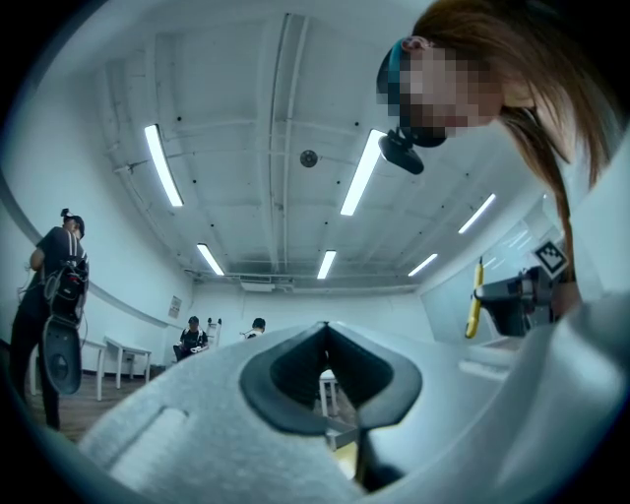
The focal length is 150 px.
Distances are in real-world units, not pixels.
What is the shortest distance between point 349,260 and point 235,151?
12.585ft

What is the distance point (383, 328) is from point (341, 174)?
13.697 feet

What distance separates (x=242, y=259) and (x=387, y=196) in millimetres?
3668

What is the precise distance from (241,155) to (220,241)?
6.630 ft

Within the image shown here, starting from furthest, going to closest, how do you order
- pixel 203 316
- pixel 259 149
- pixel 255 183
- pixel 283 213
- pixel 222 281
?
pixel 222 281 > pixel 203 316 > pixel 283 213 > pixel 255 183 > pixel 259 149

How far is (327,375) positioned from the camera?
1.57 metres

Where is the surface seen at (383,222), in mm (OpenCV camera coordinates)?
(1494, -619, 3296)

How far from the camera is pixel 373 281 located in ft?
14.71

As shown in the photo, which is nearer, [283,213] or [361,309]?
[283,213]

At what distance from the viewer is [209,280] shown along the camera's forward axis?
373.6 cm

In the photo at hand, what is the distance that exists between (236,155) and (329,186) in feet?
4.98

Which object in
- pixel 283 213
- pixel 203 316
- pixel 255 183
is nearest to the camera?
pixel 255 183

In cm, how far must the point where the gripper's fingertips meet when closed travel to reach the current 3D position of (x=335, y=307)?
426.2

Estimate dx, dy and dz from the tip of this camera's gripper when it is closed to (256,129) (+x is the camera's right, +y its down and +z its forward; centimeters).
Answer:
(-76.8, -149.8, 130.9)

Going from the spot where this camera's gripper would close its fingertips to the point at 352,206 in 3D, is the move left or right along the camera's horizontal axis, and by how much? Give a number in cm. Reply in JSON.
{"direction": "right", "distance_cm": 43.5}

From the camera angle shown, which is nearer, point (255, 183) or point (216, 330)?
point (255, 183)

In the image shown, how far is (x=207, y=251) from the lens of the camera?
2315 millimetres

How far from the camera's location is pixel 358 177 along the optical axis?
159.9 cm

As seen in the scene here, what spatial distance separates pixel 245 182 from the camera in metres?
2.07

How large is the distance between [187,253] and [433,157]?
5555mm

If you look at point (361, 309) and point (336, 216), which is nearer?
point (336, 216)

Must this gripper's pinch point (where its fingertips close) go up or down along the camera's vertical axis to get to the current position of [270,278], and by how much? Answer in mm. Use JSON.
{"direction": "down", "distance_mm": 675}

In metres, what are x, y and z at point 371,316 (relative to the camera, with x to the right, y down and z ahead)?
(1.538, 1.995, 4.047)

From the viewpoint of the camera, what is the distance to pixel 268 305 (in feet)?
12.21

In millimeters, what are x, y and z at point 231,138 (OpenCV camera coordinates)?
(-1150, -1458, 1507)

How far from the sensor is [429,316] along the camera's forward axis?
13.679 feet

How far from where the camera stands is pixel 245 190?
2.17 meters
